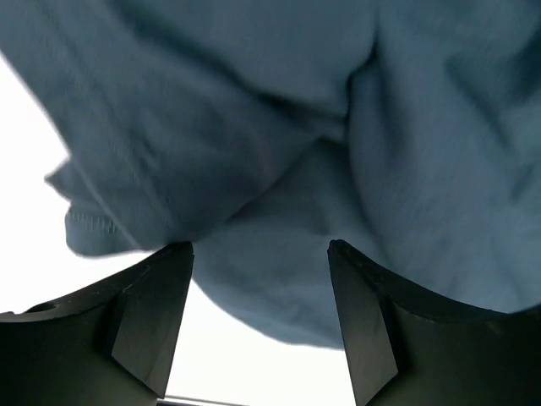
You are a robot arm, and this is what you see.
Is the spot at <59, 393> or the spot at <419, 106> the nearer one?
spot at <59, 393>
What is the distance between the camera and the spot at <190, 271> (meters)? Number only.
0.145
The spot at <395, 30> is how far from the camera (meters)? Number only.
0.094
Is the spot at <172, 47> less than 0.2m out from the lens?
Yes
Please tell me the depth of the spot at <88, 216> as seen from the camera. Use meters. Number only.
0.143
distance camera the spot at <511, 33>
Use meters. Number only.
0.092
